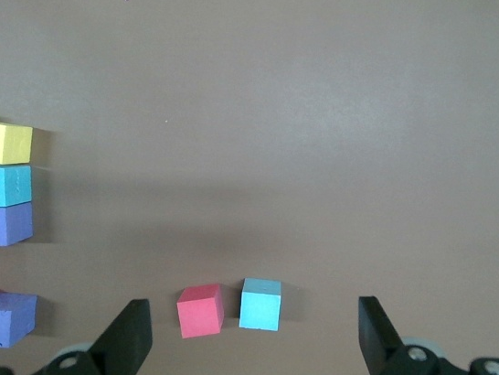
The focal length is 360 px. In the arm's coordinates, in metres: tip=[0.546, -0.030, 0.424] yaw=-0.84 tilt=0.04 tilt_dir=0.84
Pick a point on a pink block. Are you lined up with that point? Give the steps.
Pink block: pixel (200, 309)
Where the gripper would land: (271, 189)
Offset right in the picture ≈ -0.111 m
Offset up in the picture ≈ -0.180 m
Picture right, in the arm's axes = (cos(yaw), sin(yaw)) = (cos(-0.84), sin(-0.84)) = (0.667, -0.745)
Picture up, in the arm's axes = (-sin(yaw), cos(yaw)) = (0.745, 0.667)
Move = offset right × picture right + offset up × picture up = -0.111 × (0.667, -0.745) + (-0.180) × (0.745, 0.667) = (-0.208, -0.037) m
New position = tip + move = (0.546, -0.030) + (-0.208, -0.037) = (0.338, -0.067) m
Length of the move = √((-0.208)² + (-0.037)²) = 0.211 m
Lined up (within 0.02 m)? 0.211 ≥ 0.02, so no
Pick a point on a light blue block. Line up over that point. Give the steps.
Light blue block: pixel (261, 294)
Where the gripper would land: (271, 189)
Offset right in the picture ≈ -0.016 m
Offset up in the picture ≈ -0.159 m
Picture right, in the arm's axes = (cos(yaw), sin(yaw)) = (cos(-0.84), sin(-0.84)) = (0.667, -0.745)
Picture up, in the arm's axes = (-sin(yaw), cos(yaw)) = (0.745, 0.667)
Move = offset right × picture right + offset up × picture up = -0.016 × (0.667, -0.745) + (-0.159) × (0.745, 0.667) = (-0.129, -0.094) m
New position = tip + move = (0.546, -0.030) + (-0.129, -0.094) = (0.417, -0.124) m
Length of the move = √((-0.129)² + (-0.094)²) = 0.160 m
Lined up to begin with (within 0.02 m)? 0.160 ≥ 0.02, so no
